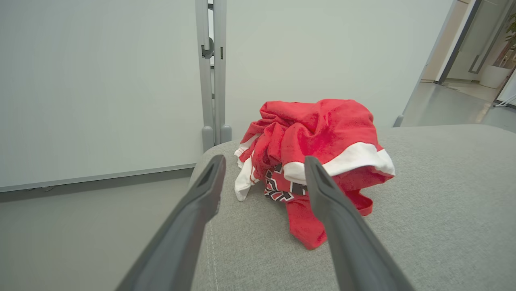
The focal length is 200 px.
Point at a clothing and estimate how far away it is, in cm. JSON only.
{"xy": [318, 137], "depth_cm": 20.7}
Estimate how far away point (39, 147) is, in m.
0.569
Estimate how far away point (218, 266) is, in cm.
22.4
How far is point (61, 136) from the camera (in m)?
0.576
